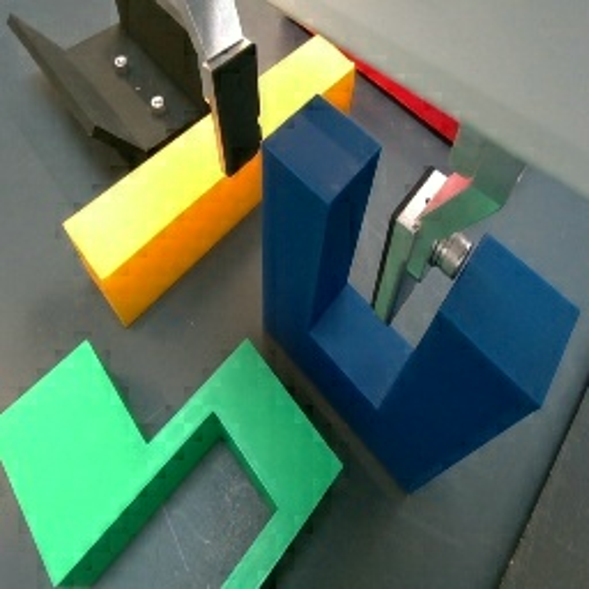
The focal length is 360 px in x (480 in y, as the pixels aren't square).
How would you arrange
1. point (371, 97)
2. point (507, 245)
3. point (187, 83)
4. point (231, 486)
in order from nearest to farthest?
point (231, 486), point (507, 245), point (187, 83), point (371, 97)

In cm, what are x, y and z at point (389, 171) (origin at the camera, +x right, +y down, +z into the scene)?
(7.5, -6.7, 26.2)

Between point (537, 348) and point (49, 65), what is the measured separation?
0.289 meters

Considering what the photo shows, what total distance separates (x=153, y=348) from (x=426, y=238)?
150 millimetres

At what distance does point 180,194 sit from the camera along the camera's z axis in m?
0.194

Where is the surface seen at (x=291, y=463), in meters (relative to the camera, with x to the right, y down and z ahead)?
(0.001, 0.052, 0.148)

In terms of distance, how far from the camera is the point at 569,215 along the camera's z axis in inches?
10.00

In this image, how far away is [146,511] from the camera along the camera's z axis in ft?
0.508

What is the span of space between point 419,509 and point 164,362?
0.141 meters

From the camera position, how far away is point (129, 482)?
14.2 cm

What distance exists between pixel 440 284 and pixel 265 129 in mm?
130

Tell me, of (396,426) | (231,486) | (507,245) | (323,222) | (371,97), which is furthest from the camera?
(371,97)

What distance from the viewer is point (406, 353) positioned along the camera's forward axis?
0.166 m

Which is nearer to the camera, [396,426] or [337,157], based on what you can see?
[337,157]

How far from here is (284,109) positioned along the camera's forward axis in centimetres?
22.5

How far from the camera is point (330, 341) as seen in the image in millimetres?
167

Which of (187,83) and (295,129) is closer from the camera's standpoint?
(295,129)

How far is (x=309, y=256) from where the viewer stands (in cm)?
13.7

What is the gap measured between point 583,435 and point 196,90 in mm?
282

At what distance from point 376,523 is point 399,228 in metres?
0.112

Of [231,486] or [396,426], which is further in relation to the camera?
[231,486]

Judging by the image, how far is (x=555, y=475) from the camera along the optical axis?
6.71 inches

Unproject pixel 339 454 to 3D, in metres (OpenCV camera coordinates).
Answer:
(0.026, 0.060, 0.180)
